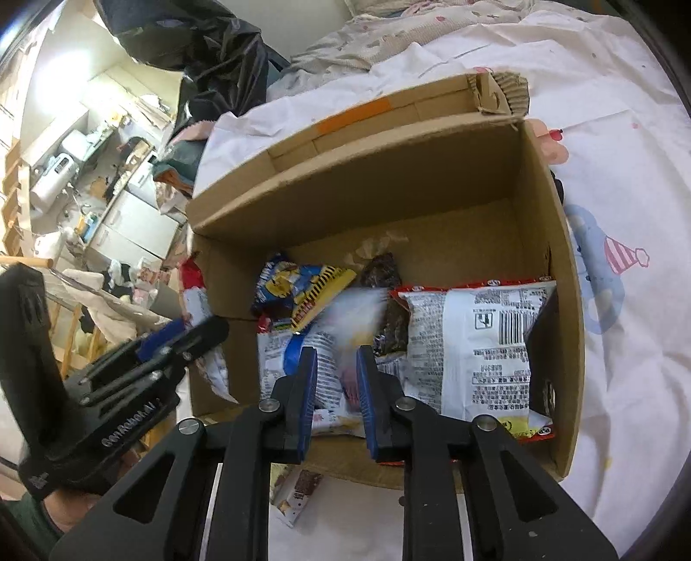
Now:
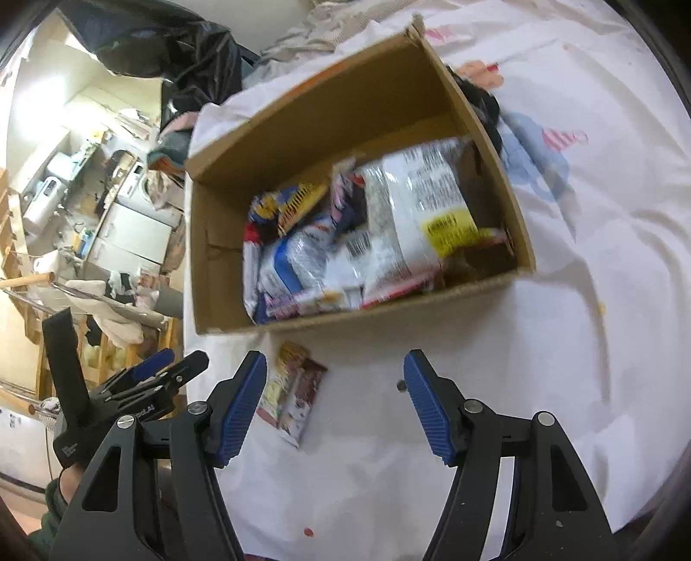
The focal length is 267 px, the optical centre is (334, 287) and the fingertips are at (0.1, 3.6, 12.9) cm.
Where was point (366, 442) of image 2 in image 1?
[360, 539]
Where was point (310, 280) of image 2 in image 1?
[325, 398]
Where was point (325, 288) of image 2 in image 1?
[342, 413]
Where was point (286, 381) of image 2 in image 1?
[285, 469]
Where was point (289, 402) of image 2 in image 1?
[286, 489]
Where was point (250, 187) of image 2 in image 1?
[262, 247]
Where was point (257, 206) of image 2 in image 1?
[268, 281]
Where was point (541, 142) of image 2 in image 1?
[601, 256]
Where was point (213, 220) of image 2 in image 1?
[215, 282]
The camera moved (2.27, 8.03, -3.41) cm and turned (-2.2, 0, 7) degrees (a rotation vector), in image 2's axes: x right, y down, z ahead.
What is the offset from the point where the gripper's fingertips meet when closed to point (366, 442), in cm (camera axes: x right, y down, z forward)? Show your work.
Match in image 1: (360, 539)
Lens distortion: too large to triangulate
Depth ≈ 19.6 cm
Right of the camera ≈ 2.6 cm
Down from the camera ≈ 13.1 cm
From the fingertips = (right, down, depth) − fingertips = (2.6, 13.1, 19.6) − (0.1, 3.6, 12.9) = (2.5, 9.5, 6.7) cm
Between the fingers? no
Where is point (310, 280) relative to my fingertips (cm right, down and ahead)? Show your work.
Match in image 1: (325, 398)
Lens distortion: small
Without the rotation = (325, 398) rotated by (2.2, 0, -7) degrees = (338, 386)
Parallax in y = 386 − 280 = 106 px
Pixels from centre = 386 − 287 = 99 px
Depth = (focal length × move down − pixels from centre × move ahead) / parallax = (267 × 8.03 − 99 × (-3.41)) / 106 = (2144.01 − (-337.59)) / 106 = 2481.6 / 106 = 23.4 cm
Right of the camera = (x − centre x) × depth / focal length = (310 − 334) × 23.4 / 267 = -2.1 cm
Down from the camera = (y − centre y) × depth / focal length = (280 − 287) × 23.4 / 267 = -0.6 cm
From the fingertips = (right, down, depth) − fingertips = (-2.1, -0.6, 23.4) − (0.1, 3.6, 12.9) = (-2.2, -4.2, 10.5) cm
Between the fingers? no
